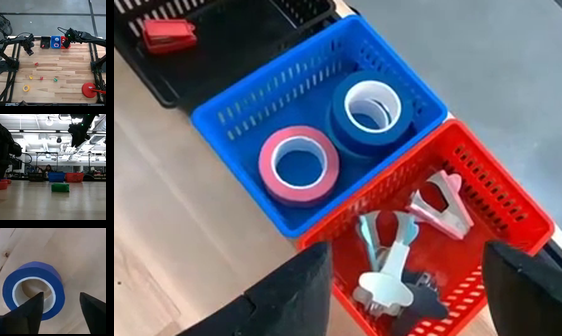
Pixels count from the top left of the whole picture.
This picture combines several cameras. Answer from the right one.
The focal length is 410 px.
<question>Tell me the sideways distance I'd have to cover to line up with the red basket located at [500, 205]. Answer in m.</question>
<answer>Right: 0.087 meters</answer>
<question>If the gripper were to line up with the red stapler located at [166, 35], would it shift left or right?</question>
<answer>Left</answer>
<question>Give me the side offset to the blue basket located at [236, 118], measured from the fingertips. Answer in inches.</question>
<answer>Left: 4.6 inches</answer>
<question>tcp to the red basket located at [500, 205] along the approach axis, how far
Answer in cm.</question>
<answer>19.7 centimeters</answer>
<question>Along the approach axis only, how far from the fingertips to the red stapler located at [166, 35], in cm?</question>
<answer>25.3 centimeters</answer>
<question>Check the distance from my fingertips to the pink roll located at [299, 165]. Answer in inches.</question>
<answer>9.2 inches</answer>
